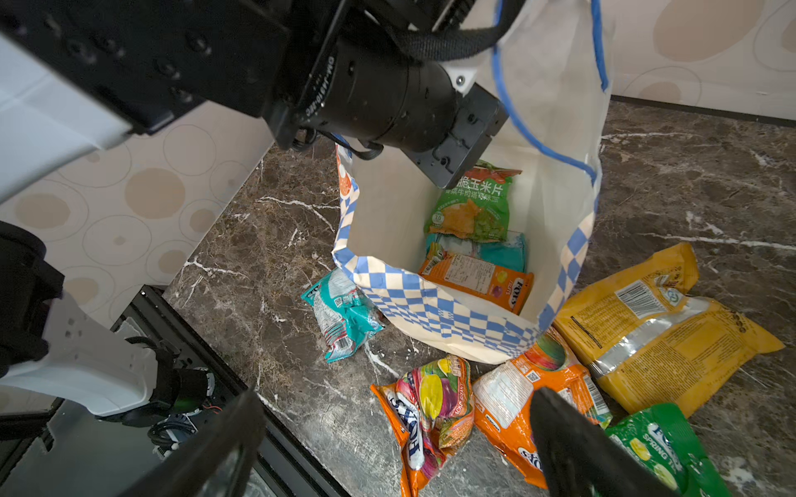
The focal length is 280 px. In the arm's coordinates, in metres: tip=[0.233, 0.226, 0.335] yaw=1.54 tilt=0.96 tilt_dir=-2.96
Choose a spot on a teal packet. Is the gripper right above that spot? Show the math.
Teal packet: pixel (504, 254)
Spot straight below the gripper: (462, 400)
Gap right in the image ≈ 0.075 m
Gap up in the image ≈ 0.181 m
Image right, in the arm's axes = (cos(yaw), sin(yaw)) = (cos(1.54), sin(1.54)) = (0.031, 1.000)
Image up, in the arm's axes = (-sin(yaw), cos(yaw)) = (-1.000, 0.031)
Move = gap right × image right + gap up × image up = 0.075 × (0.031, 1.000) + 0.181 × (-1.000, 0.031) = (-0.179, 0.081) m
Target = tip + move = (0.233, 0.226) + (-0.179, 0.081) = (0.054, 0.307) m
Distance to move = √((-0.179)² + 0.081²) = 0.196 m
Lined up (within 0.02 m)? 0.196 ≥ 0.02, so no
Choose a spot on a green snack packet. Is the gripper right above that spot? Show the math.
Green snack packet: pixel (471, 211)
Spot straight below the gripper: (462, 400)
Gap right in the image ≈ 0.036 m
Gap up in the image ≈ 0.251 m
Image right, in the arm's axes = (cos(yaw), sin(yaw)) = (cos(1.54), sin(1.54)) = (0.031, 1.000)
Image up, in the arm's axes = (-sin(yaw), cos(yaw)) = (-1.000, 0.031)
Move = gap right × image right + gap up × image up = 0.036 × (0.031, 1.000) + 0.251 × (-1.000, 0.031) = (-0.250, 0.044) m
Target = tip + move = (0.233, 0.226) + (-0.250, 0.044) = (-0.017, 0.270) m
Distance to move = √((-0.250)² + 0.044²) = 0.254 m
Lined up (within 0.02 m)? 0.254 ≥ 0.02, so no
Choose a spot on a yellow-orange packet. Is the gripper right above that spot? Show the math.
Yellow-orange packet: pixel (661, 346)
Spot straight below the gripper: (462, 400)
Gap right in the image ≈ 0.222 m
Gap up in the image ≈ 0.054 m
Image right, in the arm's axes = (cos(yaw), sin(yaw)) = (cos(1.54), sin(1.54)) = (0.031, 1.000)
Image up, in the arm's axes = (-sin(yaw), cos(yaw)) = (-1.000, 0.031)
Move = gap right × image right + gap up × image up = 0.222 × (0.031, 1.000) + 0.054 × (-1.000, 0.031) = (-0.047, 0.224) m
Target = tip + move = (0.233, 0.226) + (-0.047, 0.224) = (0.186, 0.450) m
Distance to move = √((-0.047)² + 0.224²) = 0.229 m
Lined up (within 0.02 m)? 0.229 ≥ 0.02, so no
